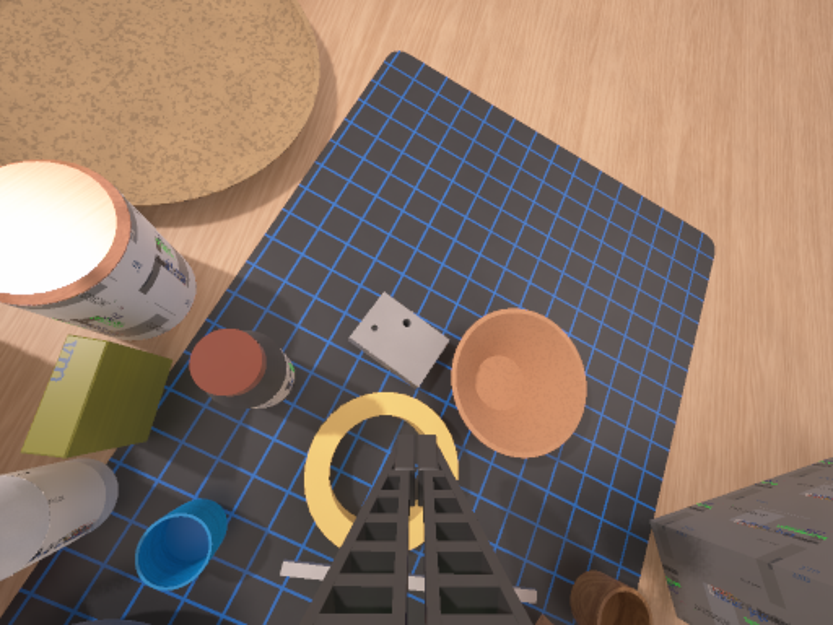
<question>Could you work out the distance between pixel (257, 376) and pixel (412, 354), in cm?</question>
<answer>14</answer>
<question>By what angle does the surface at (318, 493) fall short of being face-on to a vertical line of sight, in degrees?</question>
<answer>0</answer>
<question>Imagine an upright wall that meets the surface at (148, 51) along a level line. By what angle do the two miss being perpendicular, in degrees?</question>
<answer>0</answer>
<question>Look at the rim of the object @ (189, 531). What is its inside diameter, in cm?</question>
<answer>4</answer>
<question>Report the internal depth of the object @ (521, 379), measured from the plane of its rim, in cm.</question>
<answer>4</answer>
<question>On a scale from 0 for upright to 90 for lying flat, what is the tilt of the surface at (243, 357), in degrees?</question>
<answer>90</answer>
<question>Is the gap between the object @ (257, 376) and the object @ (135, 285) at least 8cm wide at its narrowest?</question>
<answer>Nope</answer>
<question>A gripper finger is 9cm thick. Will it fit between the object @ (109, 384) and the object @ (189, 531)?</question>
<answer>Nope</answer>
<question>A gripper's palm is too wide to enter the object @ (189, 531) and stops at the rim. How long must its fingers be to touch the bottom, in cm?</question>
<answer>4</answer>
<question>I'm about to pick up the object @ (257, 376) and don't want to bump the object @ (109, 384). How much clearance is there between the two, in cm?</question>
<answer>4</answer>
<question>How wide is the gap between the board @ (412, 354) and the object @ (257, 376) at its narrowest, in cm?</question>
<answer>5</answer>
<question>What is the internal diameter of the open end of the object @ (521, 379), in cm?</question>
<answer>10</answer>
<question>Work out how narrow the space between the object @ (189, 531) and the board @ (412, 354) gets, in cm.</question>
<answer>14</answer>
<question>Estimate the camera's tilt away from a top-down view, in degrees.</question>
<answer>19</answer>
